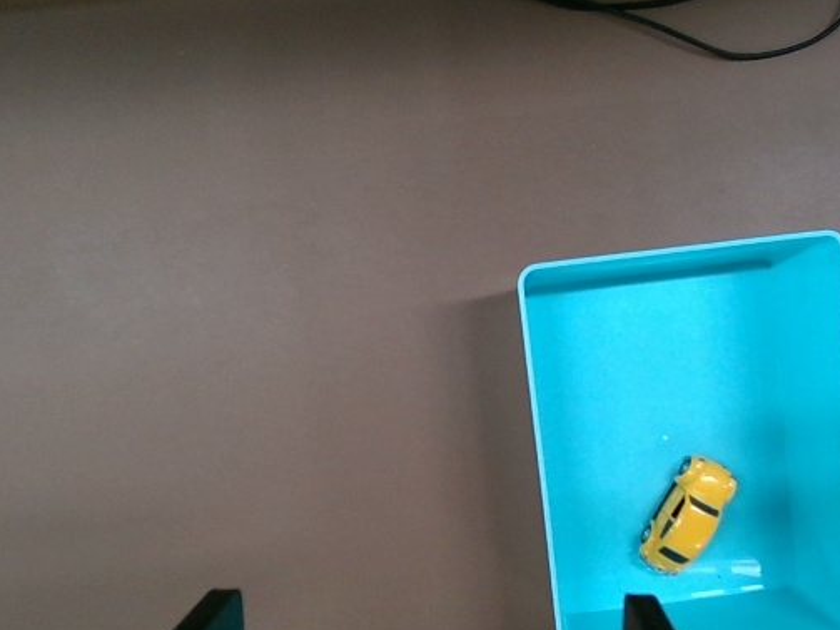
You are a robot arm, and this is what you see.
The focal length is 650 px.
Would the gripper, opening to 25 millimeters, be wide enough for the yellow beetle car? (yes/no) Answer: no
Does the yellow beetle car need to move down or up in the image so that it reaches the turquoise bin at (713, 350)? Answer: up
